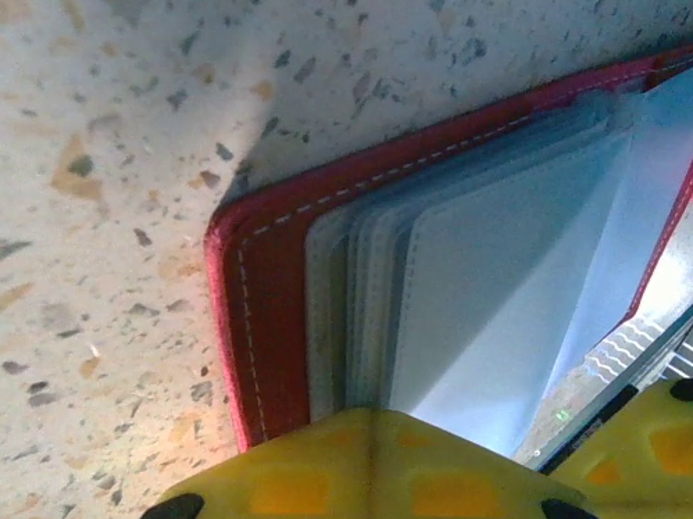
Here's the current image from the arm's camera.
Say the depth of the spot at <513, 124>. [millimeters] about 84 mm
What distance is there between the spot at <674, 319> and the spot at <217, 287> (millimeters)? about 503 mm
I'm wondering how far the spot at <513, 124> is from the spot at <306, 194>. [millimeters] about 41 mm
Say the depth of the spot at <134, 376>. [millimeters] about 64 mm
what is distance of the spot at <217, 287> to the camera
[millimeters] about 63 mm
